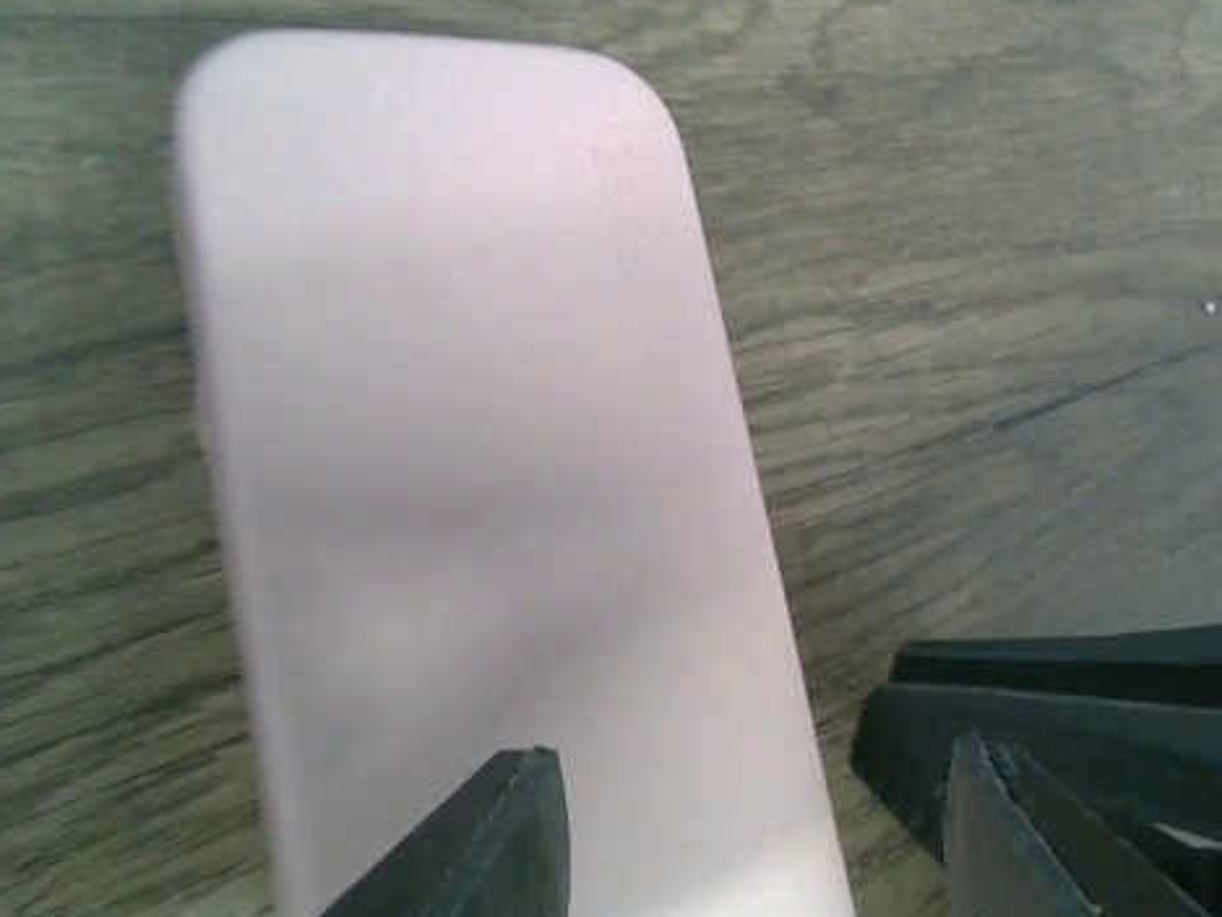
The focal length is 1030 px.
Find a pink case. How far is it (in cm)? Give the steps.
Position in the image: (496, 540)
Endpoints: (231, 592), (762, 509)
Span in pixels = √((762 - 231)² + (592 - 509)²) = 537 px
Real span ≈ 6.9 cm
Depth = focal length · real span / span in pixels = 1030 · 6.9 / 537 = 13.2 cm
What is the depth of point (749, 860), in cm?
13.4
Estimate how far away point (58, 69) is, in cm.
14.4
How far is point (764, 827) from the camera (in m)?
0.136
